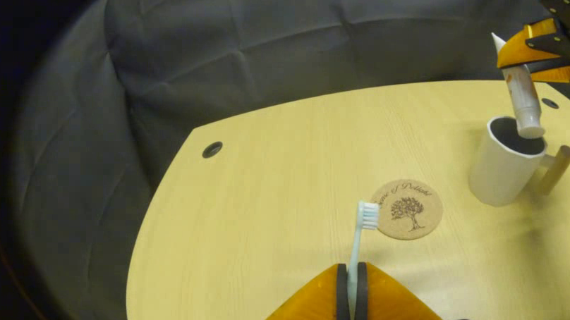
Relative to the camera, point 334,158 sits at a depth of 14.9 inches.
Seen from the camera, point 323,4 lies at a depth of 19.0 inches.
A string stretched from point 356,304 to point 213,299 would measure 10.5 inches.
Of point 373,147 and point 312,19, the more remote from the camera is point 312,19.
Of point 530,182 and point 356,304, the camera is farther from point 530,182.
